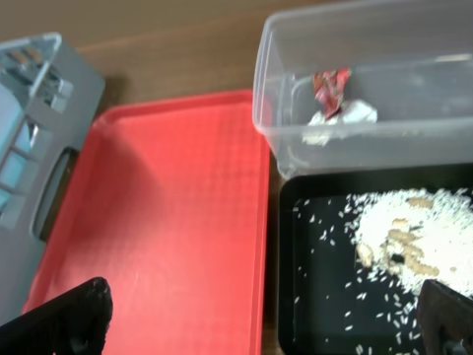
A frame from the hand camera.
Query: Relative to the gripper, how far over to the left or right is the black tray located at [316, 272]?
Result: Right 5.4 cm.
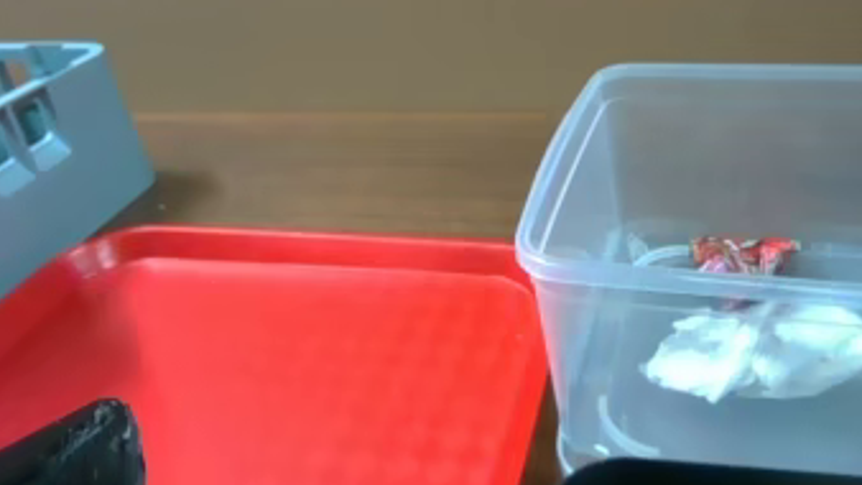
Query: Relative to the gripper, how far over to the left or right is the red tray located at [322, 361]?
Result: Left 10.3 cm.
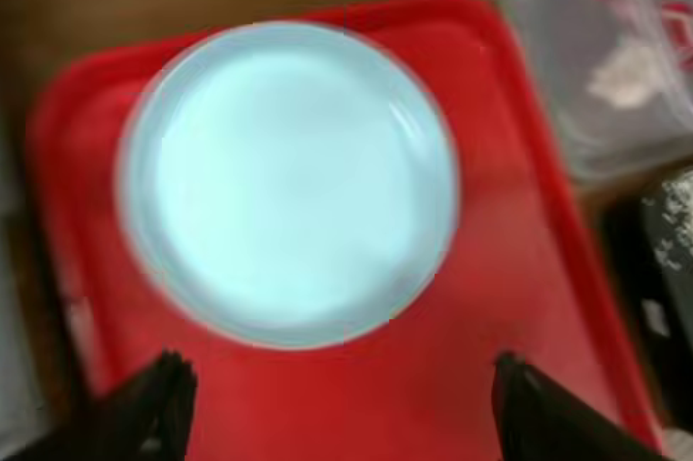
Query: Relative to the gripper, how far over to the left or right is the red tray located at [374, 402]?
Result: Right 1.7 cm.
